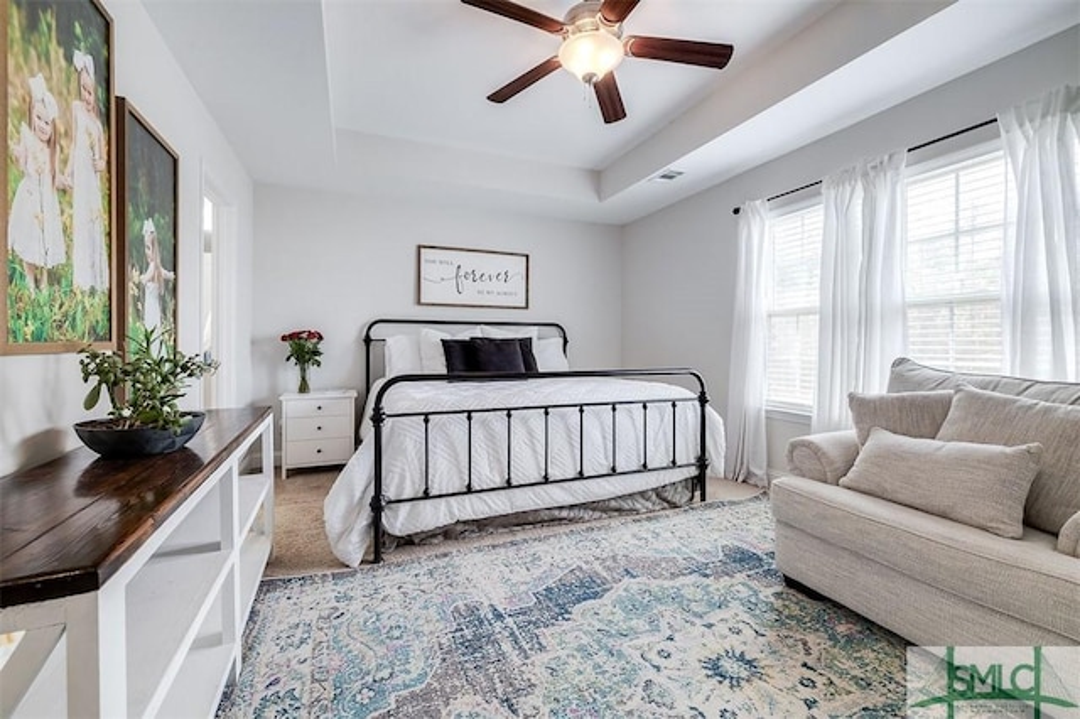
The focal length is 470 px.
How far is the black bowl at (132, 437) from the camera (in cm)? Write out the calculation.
Opposite edges: (74, 431), (204, 421)
Real span: about 32.2 cm
Span in pixels = sqrt((204 - 74)^2 + (431 - 421)^2) = 130 px
Depth = focal length * real span / span in pixels = 470 * 32.2 / 130 = 116.4 cm
